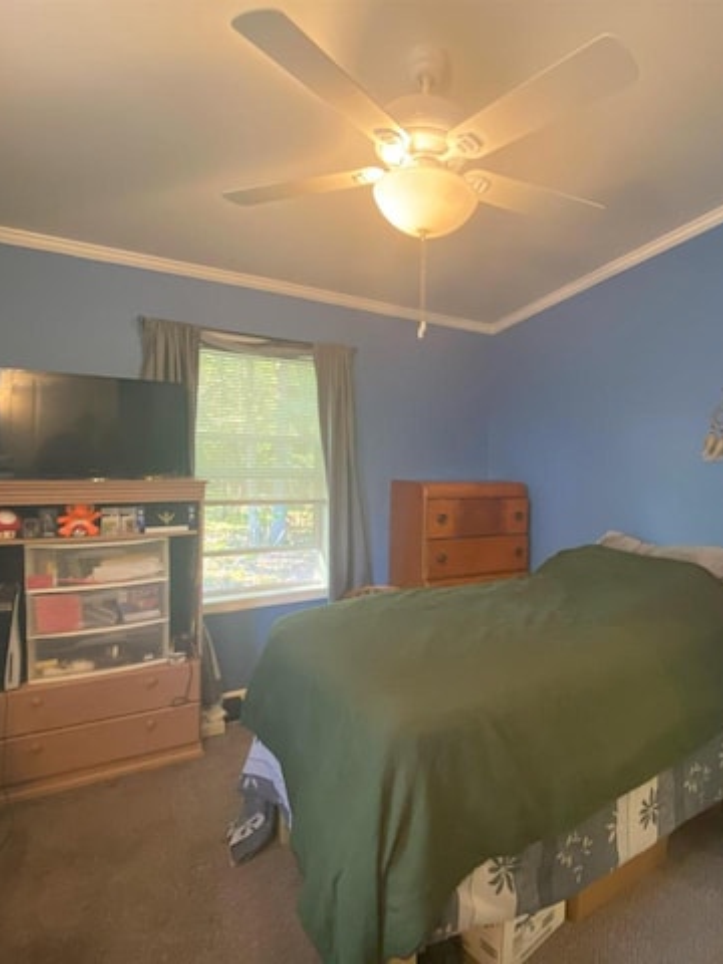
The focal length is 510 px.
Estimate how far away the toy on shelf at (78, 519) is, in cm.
234.2
